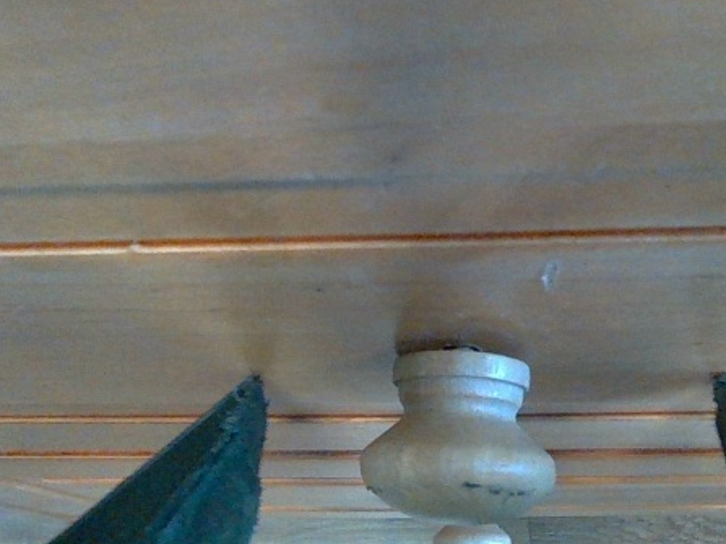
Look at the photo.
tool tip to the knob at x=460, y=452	2.4 centimetres.
